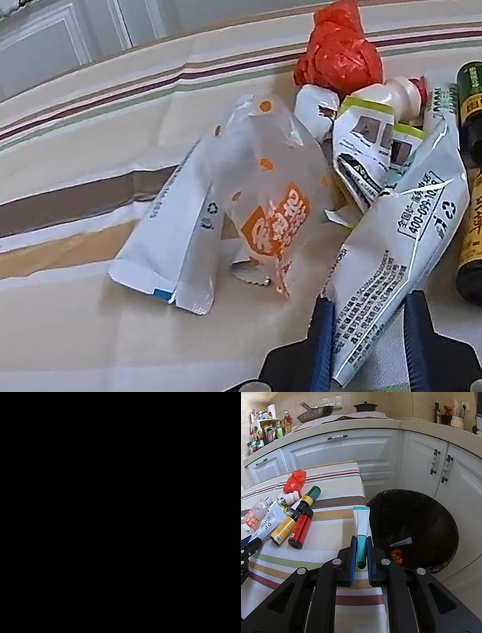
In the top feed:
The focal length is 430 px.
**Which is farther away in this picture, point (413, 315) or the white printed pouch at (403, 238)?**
the white printed pouch at (403, 238)

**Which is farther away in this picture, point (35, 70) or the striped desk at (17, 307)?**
point (35, 70)

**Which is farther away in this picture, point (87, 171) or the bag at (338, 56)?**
point (87, 171)

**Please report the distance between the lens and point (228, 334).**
approx. 15.1 cm

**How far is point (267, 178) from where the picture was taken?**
approx. 14.2 cm

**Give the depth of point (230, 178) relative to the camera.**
approx. 15.7 cm

